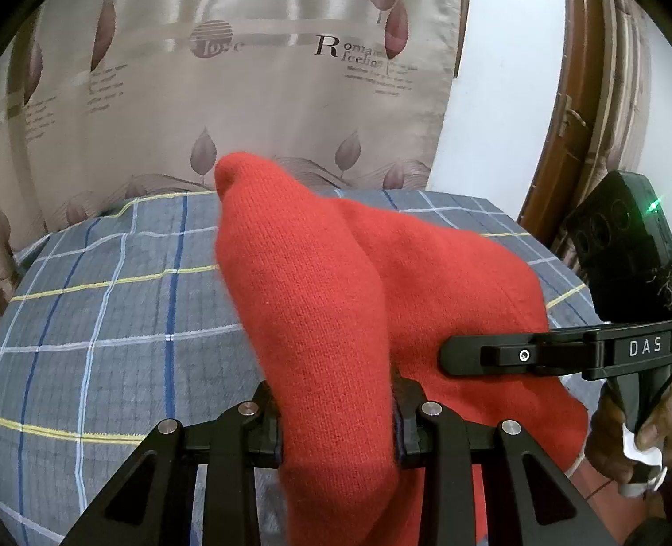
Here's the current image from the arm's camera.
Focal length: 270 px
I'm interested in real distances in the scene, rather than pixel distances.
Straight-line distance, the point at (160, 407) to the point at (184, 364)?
Going straight from the point at (160, 407) to the point at (184, 364) covers 2.0 inches.

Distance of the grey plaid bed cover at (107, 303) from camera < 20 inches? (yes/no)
yes

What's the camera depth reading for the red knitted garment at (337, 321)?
From the viewpoint of this photo, the red knitted garment at (337, 321) is 3.2 inches away.

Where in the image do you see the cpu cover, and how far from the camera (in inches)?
I can't spot any cpu cover.

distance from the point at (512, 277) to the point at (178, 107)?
The distance separating the point at (512, 277) and the point at (178, 107) is roughly 21.2 inches.

